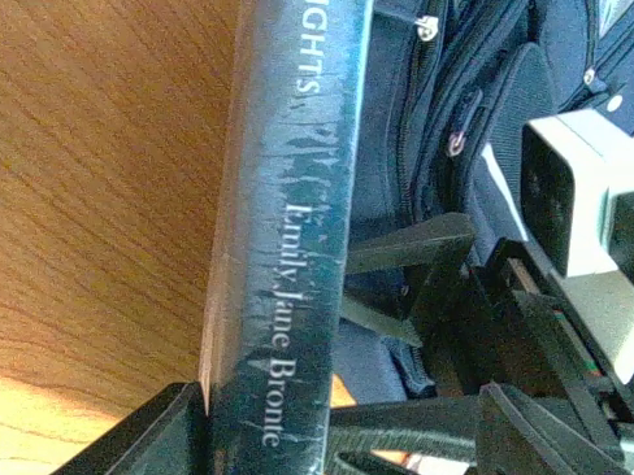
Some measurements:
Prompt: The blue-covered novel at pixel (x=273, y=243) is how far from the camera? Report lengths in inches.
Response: 2.8 inches

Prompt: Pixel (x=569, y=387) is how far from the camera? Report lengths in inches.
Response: 5.7 inches

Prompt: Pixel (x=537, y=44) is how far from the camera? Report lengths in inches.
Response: 12.2 inches

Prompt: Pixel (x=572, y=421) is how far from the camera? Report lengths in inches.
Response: 5.3 inches

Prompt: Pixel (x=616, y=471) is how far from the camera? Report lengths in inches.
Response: 2.3 inches

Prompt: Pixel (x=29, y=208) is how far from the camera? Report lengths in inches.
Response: 5.9 inches

